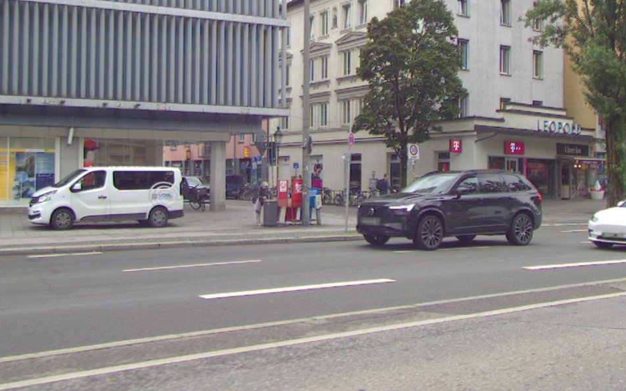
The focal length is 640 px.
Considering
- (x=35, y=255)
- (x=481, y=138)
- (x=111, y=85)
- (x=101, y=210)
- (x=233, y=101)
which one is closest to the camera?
(x=35, y=255)

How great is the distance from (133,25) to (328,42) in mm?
22698

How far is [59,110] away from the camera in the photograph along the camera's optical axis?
2571 centimetres

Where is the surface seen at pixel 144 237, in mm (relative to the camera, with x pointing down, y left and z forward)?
(969, 3998, 15052)

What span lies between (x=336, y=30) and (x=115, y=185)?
96.1 ft

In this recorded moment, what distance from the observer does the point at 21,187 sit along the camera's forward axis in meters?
26.9

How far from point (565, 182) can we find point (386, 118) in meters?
12.5

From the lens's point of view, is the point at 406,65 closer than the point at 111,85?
No

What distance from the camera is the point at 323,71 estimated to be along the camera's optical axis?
47186 millimetres

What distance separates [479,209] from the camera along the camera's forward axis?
50.6ft

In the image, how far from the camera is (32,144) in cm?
2706

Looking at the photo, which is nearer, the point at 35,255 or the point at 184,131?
the point at 35,255

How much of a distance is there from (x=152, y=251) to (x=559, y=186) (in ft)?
121

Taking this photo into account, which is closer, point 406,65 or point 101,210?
point 101,210

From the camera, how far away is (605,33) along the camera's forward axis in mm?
31392

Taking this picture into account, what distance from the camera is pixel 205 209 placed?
27.6 m

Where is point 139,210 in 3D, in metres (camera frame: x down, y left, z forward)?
(0.49, 5.69, 20.74)

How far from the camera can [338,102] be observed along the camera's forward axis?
152 feet

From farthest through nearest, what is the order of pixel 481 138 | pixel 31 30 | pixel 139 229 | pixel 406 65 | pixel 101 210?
pixel 406 65 > pixel 481 138 > pixel 31 30 > pixel 101 210 > pixel 139 229

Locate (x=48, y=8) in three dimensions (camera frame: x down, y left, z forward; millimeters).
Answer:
(-7411, 10903, 25298)

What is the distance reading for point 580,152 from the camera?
141 ft

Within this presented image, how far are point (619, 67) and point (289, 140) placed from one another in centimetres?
2659

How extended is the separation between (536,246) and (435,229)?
7.08ft
